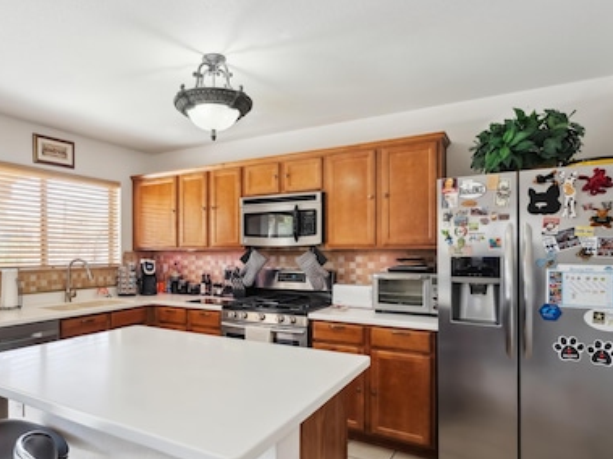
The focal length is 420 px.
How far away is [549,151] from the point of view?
277 centimetres

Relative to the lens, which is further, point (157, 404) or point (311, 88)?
point (311, 88)

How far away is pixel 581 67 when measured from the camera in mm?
3106

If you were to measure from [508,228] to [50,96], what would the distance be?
10.6 feet

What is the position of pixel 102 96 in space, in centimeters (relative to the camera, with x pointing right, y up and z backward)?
(-155, 100, -306)

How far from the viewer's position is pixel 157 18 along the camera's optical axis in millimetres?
2124

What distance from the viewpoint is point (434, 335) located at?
2.93 metres

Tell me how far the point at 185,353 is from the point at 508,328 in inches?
73.7

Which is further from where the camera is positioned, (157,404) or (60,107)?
(60,107)

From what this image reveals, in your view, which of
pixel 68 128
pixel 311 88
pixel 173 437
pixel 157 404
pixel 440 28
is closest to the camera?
pixel 173 437

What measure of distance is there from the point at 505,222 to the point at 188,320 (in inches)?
105

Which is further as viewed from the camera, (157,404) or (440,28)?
(440,28)

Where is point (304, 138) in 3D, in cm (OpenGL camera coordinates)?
(-6, 86, -422)

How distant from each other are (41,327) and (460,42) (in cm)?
334

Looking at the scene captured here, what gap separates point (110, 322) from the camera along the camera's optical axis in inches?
137

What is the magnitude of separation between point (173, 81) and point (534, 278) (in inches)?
99.9

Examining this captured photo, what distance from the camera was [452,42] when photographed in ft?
8.67

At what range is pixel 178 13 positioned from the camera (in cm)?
209

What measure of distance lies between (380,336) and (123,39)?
2.49 meters

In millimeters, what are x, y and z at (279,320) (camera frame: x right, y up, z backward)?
(-245, -750, -3374)

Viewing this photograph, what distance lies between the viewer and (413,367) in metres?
2.96

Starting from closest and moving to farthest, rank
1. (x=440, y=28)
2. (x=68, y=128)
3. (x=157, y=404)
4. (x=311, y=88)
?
(x=157, y=404), (x=440, y=28), (x=311, y=88), (x=68, y=128)

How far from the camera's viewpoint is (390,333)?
3.04 meters
